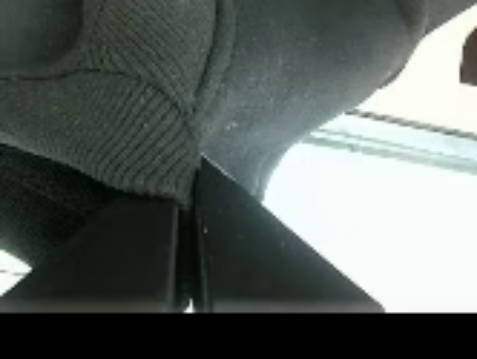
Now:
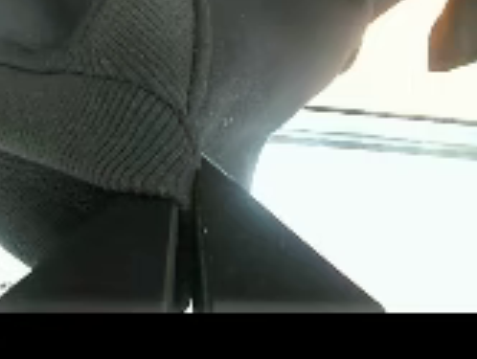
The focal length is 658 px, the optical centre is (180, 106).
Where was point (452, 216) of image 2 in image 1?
[448, 229]
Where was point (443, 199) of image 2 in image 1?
[443, 212]
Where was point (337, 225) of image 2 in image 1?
[334, 228]
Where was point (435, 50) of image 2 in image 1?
[469, 62]
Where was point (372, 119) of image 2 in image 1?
[387, 124]
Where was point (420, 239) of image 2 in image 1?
[413, 249]
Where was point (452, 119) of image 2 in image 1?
[465, 133]
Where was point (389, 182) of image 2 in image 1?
[392, 189]
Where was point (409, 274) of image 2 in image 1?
[396, 282]
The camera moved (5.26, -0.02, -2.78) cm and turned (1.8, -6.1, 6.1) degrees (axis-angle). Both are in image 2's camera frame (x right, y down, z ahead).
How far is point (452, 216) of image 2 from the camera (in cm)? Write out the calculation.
In image 1: (448, 229)
Lens distortion: small
Corrected for the turn = (448, 229) rotated by (-1.8, 6.1, -6.1) degrees = (549, 223)
Disparity in x = 549 - 452 = 97 px
Pixels from centre = 549 - 180 = 369 px
Depth = (focal length * move right - pixels from centre * move ahead) / disparity = (658 * 5.26 - 369 * (-2.78)) / 97 = (3461.08 - (-1025.82)) / 97 = 4486.9 / 97 = 46.3 cm
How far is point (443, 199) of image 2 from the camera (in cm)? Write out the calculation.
In image 1: (443, 212)
Lens distortion: small
Corrected for the turn = (443, 212) rotated by (-1.8, 6.1, -6.1) degrees = (541, 205)
Disparity in x = 541 - 443 = 98 px
Pixels from centre = 541 - 180 = 361 px
Depth = (focal length * move right - pixels from centre * move ahead) / disparity = (658 * 5.26 - 361 * (-2.78)) / 98 = (3461.08 - (-1003.58)) / 98 = 4464.66 / 98 = 45.6 cm
